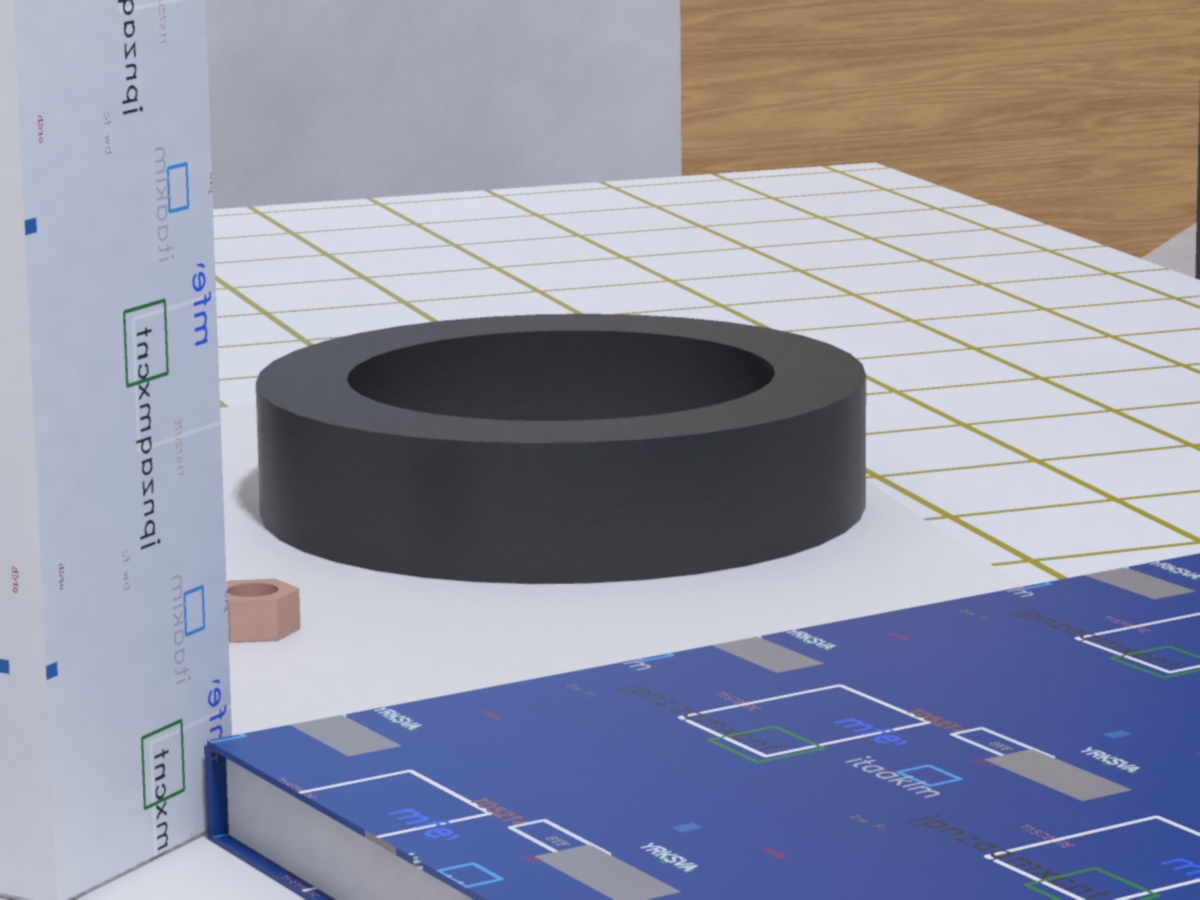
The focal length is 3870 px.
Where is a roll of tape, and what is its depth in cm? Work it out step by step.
Pixel: (561, 474)
Endpoints: (258, 448), (865, 448)
Span in the image = 865 - 258 = 607 px
Actual span ≈ 10.6 cm
Depth = focal length · actual span / span in the image = 3870 · 10.6 / 607 = 67.6 cm
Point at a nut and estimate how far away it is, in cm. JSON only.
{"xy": [262, 610], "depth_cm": 60.8}
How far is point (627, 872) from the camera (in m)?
0.460
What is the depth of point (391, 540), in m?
0.647
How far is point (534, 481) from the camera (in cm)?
63.7
